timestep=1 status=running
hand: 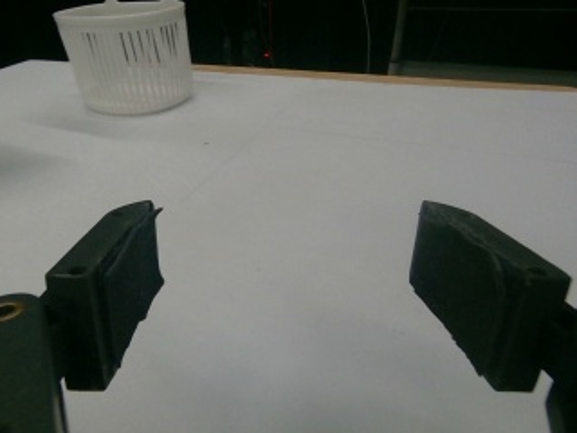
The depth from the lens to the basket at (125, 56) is three hundred fifty-three millimetres.
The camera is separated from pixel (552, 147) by three hundred seven millimetres.
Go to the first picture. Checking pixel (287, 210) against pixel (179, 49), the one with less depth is pixel (287, 210).
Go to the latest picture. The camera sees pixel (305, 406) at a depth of one hundred forty-six millimetres.
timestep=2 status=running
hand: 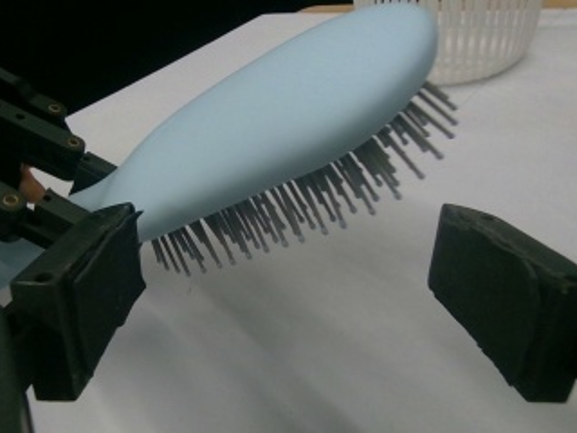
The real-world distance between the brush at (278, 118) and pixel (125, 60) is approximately one thousand ninety-one millimetres.
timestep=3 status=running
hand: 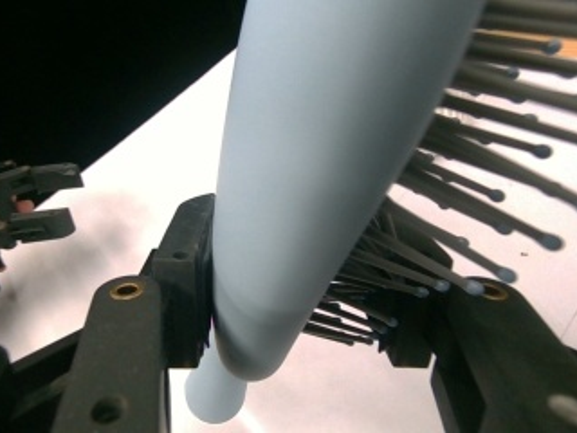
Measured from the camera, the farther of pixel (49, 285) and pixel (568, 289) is pixel (49, 285).
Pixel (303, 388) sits two hundred twenty-six millimetres from the camera.
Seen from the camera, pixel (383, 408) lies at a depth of two hundred seven millimetres.
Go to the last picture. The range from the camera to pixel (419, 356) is eighty-seven millimetres.
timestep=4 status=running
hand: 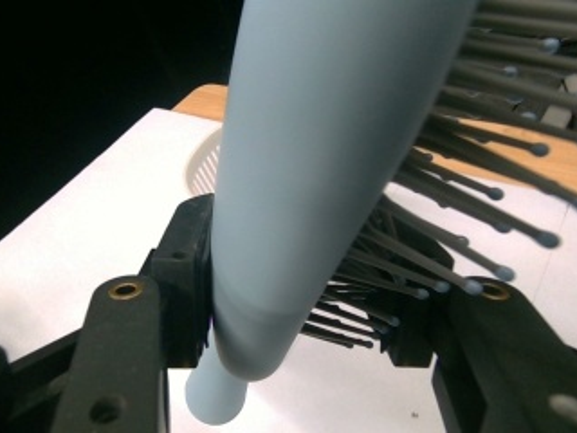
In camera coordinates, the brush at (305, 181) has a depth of fifty-three millimetres.
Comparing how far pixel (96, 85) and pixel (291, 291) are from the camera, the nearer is pixel (291, 291).
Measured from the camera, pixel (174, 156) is four hundred seventy-nine millimetres away.
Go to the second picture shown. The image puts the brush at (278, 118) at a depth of one hundred one millimetres.
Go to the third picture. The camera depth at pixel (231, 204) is sixty-two millimetres.
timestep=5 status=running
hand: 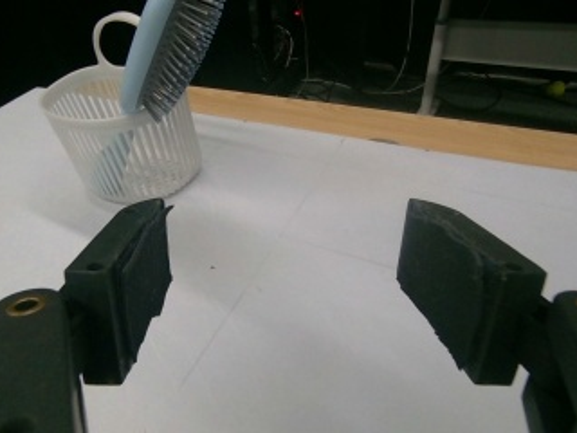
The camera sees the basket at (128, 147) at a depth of three hundred seven millimetres.
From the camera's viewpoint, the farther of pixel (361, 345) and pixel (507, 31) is pixel (507, 31).
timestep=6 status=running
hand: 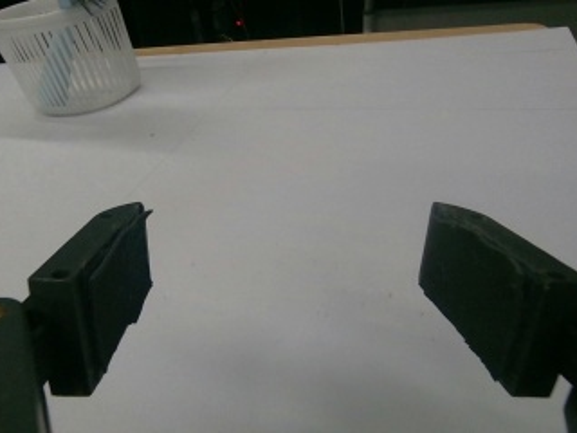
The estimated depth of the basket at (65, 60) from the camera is three hundred forty millimetres.
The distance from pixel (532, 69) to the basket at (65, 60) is three hundred ninety-two millimetres.
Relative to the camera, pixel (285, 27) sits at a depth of one thousand six hundred seventy-two millimetres.
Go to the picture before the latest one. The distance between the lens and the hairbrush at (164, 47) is two hundred forty millimetres.
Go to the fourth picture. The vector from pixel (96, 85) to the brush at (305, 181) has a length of one thousand two hundred forty-eight millimetres.
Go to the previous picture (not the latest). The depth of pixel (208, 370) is two hundred thirty-four millimetres.
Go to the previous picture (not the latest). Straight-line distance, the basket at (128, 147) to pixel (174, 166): forty-eight millimetres.
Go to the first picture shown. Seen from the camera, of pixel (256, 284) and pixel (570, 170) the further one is pixel (570, 170).
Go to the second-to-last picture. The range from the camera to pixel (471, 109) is one thousand seven hundred fourteen millimetres.
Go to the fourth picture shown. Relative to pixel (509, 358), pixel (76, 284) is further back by three hundred fourteen millimetres.
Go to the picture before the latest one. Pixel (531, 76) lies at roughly one thousand seven hundred seventy-seven millimetres from the camera.
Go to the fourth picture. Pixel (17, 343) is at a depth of three hundred forty millimetres.
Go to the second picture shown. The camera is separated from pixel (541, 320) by seventy millimetres.
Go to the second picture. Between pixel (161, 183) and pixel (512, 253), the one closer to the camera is pixel (512, 253).
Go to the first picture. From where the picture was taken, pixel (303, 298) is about one hundred eighty-nine millimetres away.
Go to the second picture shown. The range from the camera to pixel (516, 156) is two hundred twenty-five millimetres.
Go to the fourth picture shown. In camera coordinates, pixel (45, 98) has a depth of nine hundred seventy-eight millimetres.
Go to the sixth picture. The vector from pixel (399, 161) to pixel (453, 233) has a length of one hundred sixty-four millimetres.
